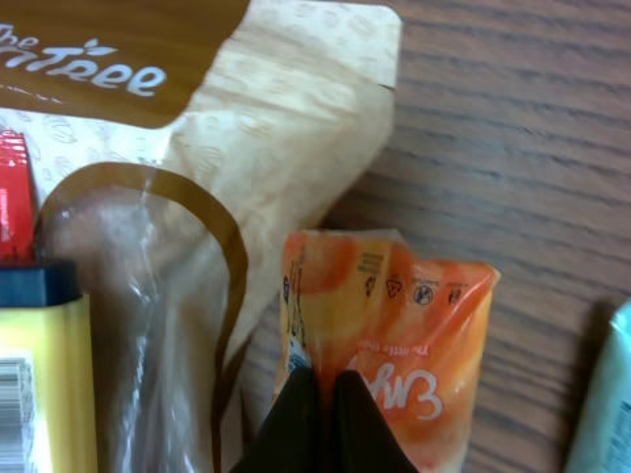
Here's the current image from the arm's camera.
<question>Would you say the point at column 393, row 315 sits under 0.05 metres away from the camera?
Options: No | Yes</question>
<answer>No</answer>
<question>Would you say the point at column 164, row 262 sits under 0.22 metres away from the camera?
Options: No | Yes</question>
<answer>Yes</answer>
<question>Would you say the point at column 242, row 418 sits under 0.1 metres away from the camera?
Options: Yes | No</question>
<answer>No</answer>
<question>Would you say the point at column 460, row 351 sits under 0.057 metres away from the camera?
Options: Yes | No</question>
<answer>No</answer>
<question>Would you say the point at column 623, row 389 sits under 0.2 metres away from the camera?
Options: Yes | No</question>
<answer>Yes</answer>
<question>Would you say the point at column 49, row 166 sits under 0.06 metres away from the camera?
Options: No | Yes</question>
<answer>No</answer>
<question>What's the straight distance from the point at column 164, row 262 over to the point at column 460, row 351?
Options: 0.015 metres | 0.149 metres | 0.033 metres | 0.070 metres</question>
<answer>0.070 metres</answer>
